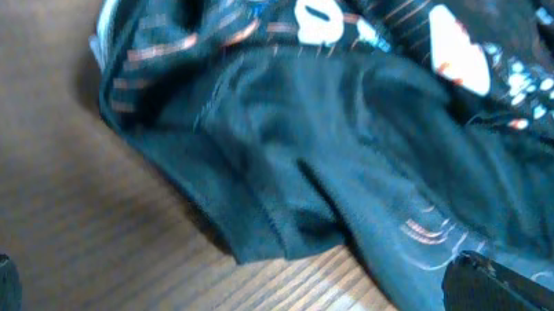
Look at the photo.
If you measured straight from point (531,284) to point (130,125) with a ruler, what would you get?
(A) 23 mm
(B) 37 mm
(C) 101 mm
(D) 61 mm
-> C
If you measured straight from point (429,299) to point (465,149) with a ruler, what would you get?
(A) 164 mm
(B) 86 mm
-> B
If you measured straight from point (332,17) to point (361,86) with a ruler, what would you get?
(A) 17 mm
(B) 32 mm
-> B
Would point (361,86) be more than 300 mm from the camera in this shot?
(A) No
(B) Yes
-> A
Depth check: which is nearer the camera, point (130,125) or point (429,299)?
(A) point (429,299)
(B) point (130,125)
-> B
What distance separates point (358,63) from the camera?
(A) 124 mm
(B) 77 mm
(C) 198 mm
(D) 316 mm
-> C
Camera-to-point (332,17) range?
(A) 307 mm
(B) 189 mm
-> B
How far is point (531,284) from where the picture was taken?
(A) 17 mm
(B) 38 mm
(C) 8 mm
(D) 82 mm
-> D
